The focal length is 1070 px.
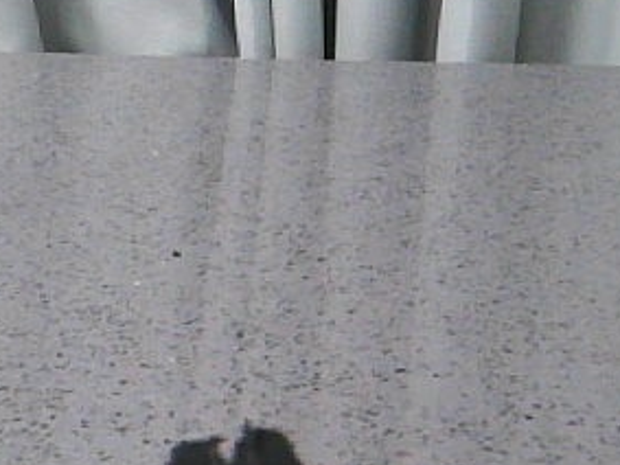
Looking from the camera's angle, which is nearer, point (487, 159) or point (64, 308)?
point (64, 308)

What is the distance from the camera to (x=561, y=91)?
0.554 m

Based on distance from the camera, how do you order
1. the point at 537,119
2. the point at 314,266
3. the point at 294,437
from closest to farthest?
the point at 294,437, the point at 314,266, the point at 537,119

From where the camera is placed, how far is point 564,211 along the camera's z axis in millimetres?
415

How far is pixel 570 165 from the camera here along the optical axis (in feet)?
1.505

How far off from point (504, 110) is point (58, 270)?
254mm

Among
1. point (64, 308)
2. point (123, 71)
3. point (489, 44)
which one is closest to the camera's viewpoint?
point (64, 308)

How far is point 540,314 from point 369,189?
0.108 metres

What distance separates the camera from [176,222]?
15.47 inches

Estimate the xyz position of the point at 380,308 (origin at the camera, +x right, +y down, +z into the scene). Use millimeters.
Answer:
(22, 24, 339)

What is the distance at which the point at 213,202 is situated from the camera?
16.18 inches

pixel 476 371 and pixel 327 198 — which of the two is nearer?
pixel 476 371

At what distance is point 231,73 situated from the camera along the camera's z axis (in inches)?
22.33

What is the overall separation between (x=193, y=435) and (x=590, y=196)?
0.218 metres

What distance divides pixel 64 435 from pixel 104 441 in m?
0.011

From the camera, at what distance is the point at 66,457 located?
0.867ft

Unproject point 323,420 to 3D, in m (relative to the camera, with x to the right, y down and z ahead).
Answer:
(0.003, 0.049, 0.283)

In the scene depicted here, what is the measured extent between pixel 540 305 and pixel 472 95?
0.714 feet

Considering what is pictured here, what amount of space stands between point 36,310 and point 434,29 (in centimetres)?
36.4

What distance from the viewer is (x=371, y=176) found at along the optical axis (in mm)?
442

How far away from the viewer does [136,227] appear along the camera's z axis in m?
0.390

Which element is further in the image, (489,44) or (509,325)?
(489,44)

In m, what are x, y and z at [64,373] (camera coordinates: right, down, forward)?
(-0.069, 0.040, 0.298)
